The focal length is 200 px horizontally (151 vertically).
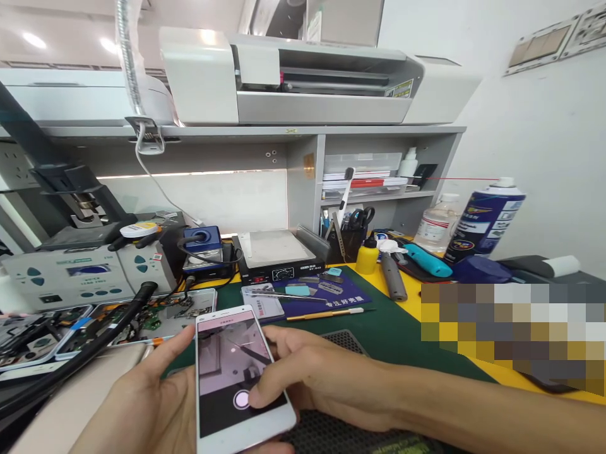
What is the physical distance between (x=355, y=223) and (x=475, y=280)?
232mm

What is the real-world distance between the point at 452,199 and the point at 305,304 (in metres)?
0.425

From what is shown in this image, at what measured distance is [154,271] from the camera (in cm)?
28.3

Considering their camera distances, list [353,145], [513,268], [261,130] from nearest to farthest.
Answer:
[261,130]
[513,268]
[353,145]

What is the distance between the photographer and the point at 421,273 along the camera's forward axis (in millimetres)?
420

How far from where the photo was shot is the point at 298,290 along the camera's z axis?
34.9 cm

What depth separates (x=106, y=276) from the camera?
0.851 feet

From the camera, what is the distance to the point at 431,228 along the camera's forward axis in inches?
19.76

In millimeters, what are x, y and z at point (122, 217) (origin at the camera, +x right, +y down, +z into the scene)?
(-314, -23, 310)

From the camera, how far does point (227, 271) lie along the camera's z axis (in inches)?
14.26

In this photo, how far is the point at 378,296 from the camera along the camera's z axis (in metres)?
0.353

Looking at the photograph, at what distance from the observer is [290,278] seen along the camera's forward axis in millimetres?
372

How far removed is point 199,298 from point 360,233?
345 mm

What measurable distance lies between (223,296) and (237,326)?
12.7 centimetres

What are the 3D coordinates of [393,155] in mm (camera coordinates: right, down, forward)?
(183, -196, 453)

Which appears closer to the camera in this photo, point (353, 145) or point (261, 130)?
point (261, 130)

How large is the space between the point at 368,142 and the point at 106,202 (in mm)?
568

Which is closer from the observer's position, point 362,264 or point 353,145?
point 362,264

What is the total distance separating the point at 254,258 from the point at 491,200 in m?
0.424

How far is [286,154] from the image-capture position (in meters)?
0.514

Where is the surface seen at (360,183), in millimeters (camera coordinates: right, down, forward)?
(115, -119, 436)

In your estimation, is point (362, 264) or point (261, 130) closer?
point (261, 130)

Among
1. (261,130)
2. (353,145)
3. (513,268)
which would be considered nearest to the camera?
(261,130)
